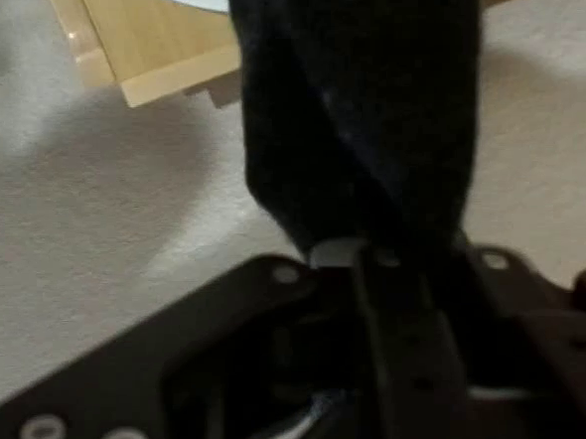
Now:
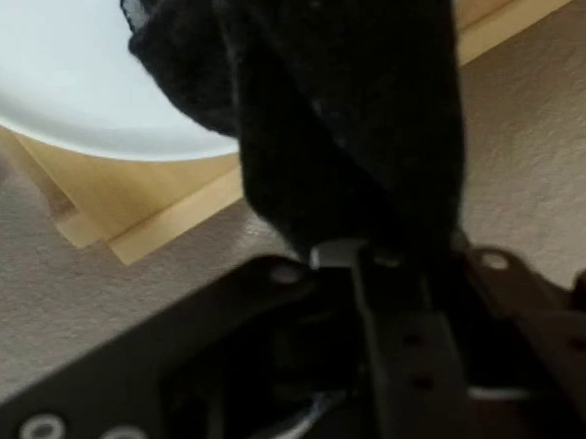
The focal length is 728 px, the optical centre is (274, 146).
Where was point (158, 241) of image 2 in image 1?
[164, 90]
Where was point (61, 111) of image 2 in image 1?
out of view
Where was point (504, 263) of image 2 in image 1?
on the gripper
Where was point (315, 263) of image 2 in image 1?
on the gripper
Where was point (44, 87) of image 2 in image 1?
out of view
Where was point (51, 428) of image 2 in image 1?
on the gripper
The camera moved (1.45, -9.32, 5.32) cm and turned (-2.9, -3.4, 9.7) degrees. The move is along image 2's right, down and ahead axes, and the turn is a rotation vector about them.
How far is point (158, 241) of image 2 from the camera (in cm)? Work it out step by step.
Match in image 1: (164, 90)
Lens distortion: small
With the camera's turn undone = (164, 90) rotated by (2.9, 3.4, -9.7) degrees = (196, 69)
Disparity in y = 69 - 241 = -172 px
Pixels from centre = 69 - 146 = -77 px
Depth = (focal length * move down - pixels from centre * move ahead) / disparity = (728 * (-9.32) - (-77) * 5.32) / (-172) = (-6784.96 - (-409.64)) / (-172) = -6375.32 / (-172) = 37.1 cm
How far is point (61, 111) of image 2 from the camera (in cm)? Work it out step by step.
Match in image 1: out of view, so can't triangulate
Depth by eye ≈ 30.5 cm
